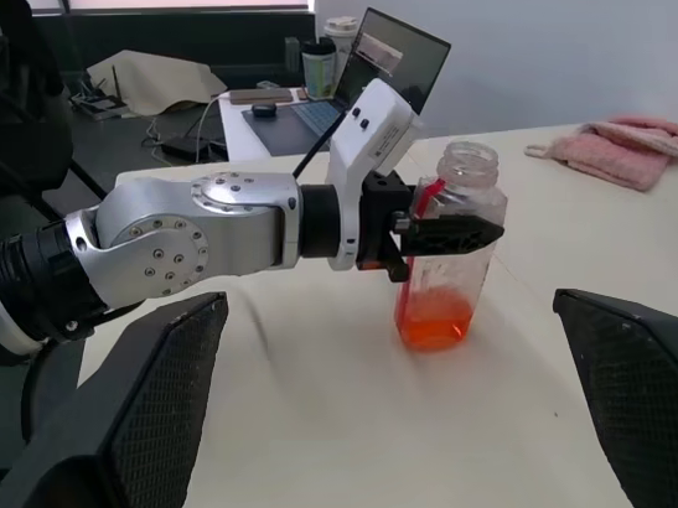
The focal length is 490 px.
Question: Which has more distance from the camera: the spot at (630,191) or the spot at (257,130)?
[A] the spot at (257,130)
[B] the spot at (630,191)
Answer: A

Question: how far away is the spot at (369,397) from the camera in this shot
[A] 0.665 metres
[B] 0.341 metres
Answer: B

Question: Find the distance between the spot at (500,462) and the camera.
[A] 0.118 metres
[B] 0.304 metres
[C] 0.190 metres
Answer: B

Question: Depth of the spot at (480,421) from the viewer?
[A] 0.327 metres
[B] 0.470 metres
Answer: A

